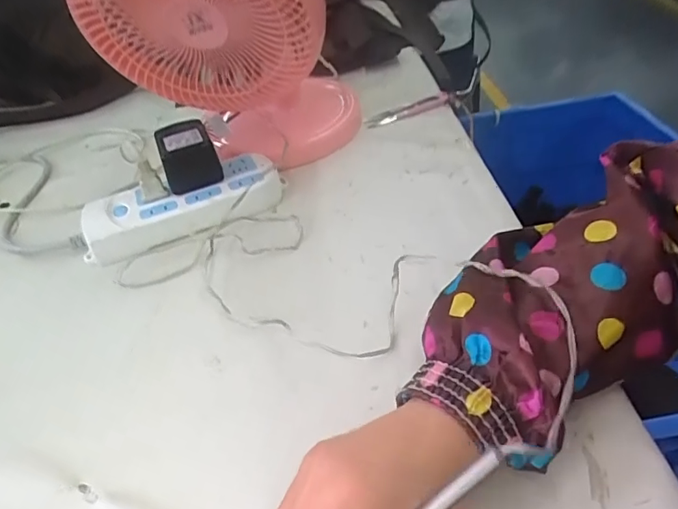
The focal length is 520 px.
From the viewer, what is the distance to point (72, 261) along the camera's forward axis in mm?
465

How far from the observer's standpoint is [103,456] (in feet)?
1.03

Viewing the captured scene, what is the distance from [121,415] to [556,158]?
1281mm

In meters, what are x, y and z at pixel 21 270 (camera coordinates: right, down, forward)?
(-0.283, 0.014, 0.462)

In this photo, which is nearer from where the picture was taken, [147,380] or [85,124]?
[147,380]

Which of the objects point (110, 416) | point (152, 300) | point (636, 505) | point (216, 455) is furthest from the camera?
point (152, 300)

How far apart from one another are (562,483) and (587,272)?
0.367 ft

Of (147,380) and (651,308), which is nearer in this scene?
(651,308)

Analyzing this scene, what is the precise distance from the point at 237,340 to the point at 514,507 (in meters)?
0.20

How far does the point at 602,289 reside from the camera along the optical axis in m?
0.28

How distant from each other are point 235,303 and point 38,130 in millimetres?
500

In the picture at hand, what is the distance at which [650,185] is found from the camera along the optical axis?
0.999 ft

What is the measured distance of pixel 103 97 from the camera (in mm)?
764

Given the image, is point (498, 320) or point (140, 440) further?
point (140, 440)

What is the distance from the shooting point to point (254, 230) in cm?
46.2

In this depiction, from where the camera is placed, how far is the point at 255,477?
0.29 m

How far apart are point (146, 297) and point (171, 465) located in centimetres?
15.6

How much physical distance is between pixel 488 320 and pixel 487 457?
78 mm

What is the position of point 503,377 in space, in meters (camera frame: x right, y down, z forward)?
(0.081, 0.060, 0.254)

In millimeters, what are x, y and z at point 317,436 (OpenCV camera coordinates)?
(-13, 107, 306)

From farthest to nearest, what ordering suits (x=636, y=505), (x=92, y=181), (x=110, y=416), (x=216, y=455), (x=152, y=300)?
1. (x=92, y=181)
2. (x=152, y=300)
3. (x=110, y=416)
4. (x=216, y=455)
5. (x=636, y=505)

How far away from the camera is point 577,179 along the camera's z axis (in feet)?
4.63

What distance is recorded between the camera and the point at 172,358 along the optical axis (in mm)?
362
